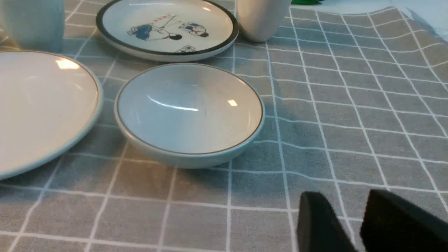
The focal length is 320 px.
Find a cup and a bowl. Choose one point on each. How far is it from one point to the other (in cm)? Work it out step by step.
Cup: at (33, 23), depth ≈ 35.4 cm
Bowl: at (189, 111), depth ≈ 32.2 cm
Offset in the image plane ≈ 20.4 cm
Depth offset = 35.4 - 32.2 = 3.2 cm
Straight-line distance = √(offset in the image plane² + depth offset²) = √(20.4² + 3.2²) = 20.6 cm
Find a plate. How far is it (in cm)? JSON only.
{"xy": [38, 105], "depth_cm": 30.7}
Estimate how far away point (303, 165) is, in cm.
29.7
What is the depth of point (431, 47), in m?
0.487
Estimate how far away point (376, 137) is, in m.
0.339
